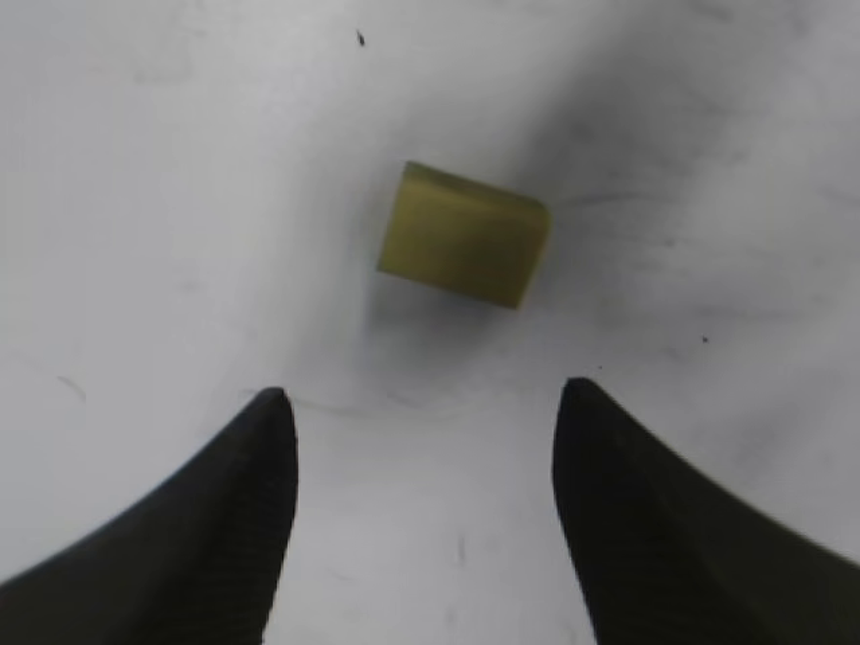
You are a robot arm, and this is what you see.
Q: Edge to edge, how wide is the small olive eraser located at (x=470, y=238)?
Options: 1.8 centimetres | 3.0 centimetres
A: 3.0 centimetres
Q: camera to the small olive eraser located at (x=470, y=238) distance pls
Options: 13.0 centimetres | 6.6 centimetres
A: 13.0 centimetres
